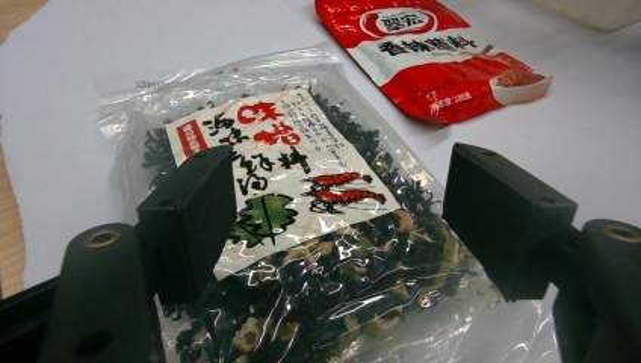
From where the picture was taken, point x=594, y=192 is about 0.223 m away.
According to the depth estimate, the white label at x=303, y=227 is 0.156 m from the camera.
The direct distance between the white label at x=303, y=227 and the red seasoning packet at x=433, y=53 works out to 0.228 m.
